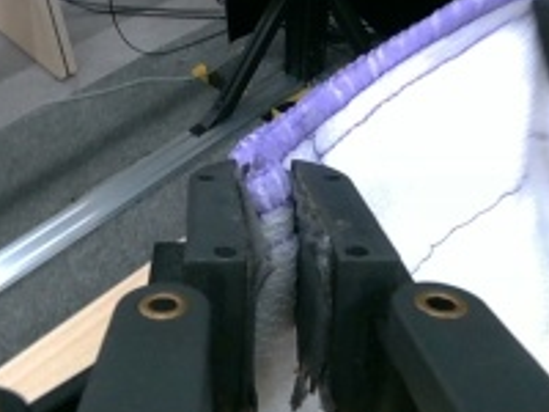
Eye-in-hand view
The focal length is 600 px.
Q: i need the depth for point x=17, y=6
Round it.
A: 60in
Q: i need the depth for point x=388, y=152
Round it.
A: 5in
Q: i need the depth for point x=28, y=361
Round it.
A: 15in
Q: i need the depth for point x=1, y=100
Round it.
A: 60in
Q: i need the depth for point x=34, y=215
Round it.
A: 50in
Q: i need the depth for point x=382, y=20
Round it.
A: 54in
